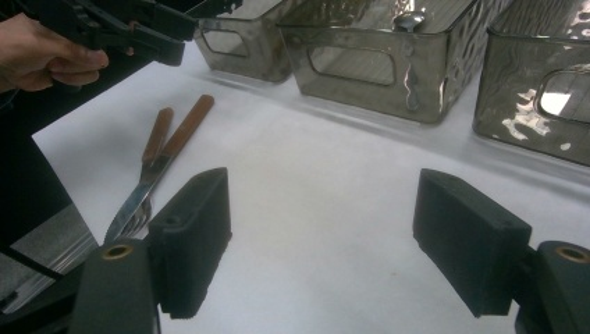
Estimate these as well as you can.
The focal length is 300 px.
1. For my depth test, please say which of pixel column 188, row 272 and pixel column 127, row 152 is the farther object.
Pixel column 127, row 152
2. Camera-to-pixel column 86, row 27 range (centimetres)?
23.3 centimeters
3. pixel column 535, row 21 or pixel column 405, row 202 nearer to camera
Pixel column 405, row 202
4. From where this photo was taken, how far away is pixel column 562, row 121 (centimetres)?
17.0 centimeters
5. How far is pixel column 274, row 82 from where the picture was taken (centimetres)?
35.6 centimeters
